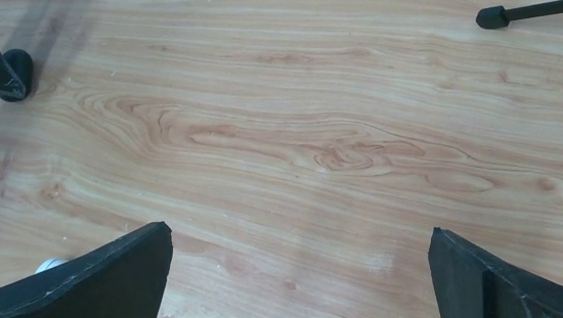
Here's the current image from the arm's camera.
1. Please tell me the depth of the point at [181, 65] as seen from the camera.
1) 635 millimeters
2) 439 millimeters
2
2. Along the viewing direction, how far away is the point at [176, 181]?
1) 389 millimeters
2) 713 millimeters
1
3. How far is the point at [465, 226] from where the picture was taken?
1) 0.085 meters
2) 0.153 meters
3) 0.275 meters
3
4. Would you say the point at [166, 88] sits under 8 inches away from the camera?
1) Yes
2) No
2
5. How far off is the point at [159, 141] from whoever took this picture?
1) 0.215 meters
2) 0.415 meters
2
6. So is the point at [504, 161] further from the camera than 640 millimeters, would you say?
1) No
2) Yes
1
